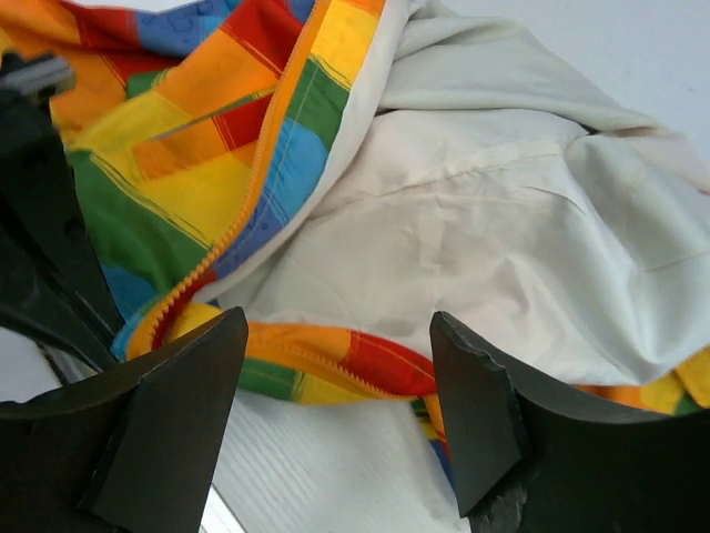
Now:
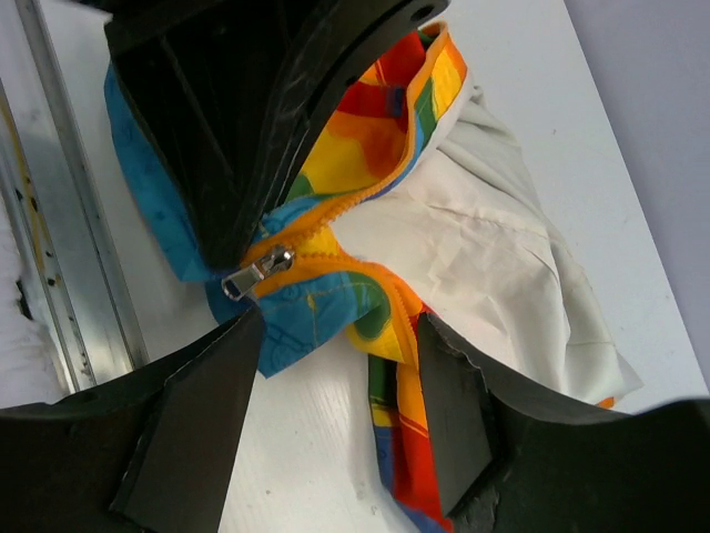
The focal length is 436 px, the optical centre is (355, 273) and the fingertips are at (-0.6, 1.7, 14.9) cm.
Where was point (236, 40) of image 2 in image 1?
out of view
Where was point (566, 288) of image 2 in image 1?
[620, 196]
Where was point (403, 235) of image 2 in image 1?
[375, 238]
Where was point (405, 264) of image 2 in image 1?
[391, 267]
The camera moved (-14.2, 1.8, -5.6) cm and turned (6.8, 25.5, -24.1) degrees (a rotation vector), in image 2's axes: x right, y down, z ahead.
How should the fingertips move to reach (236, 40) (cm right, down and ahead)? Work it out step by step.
In image 1: out of view, so can't triangulate
Depth ≈ 13.3 cm
Right of the camera = (x - centre x) × depth / focal length = (236 - 355) × 13.3 / 436 = -3.6 cm
Down from the camera = (y - centre y) × depth / focal length = (40 - 273) × 13.3 / 436 = -7.1 cm
From the fingertips = (right, down, depth) - fingertips = (-3.6, -7.1, 13.3) - (-0.6, 1.7, 14.9) = (-3.0, -8.8, -1.6) cm
If I closed now, would that point be between the fingertips? no
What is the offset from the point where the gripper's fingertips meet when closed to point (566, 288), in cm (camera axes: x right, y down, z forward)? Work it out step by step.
In image 1: (620, 196)
Lens distortion: small
Corrected for the turn = (620, 196) rotated by (-6.8, -25.5, 24.1) degrees = (400, 316)
Disparity in x = 400 - 566 = -166 px
Pixels from centre = 400 - 355 = 45 px
Depth = (focal length × move right - pixels from centre × move ahead) / disparity = (436 × (-14.2) - 45 × (-5.6)) / (-166) = (-6191.2 - (-252)) / (-166) = -5939.2 / (-166) = 35.8 cm
Right of the camera ≈ 17.5 cm
Down from the camera ≈ 1.2 cm
From the fingertips = (right, down, depth) - fingertips = (17.5, 1.2, 35.8) - (-0.6, 1.7, 14.9) = (18.1, -0.5, 20.9) cm
If I closed now, would that point be between the fingertips? no
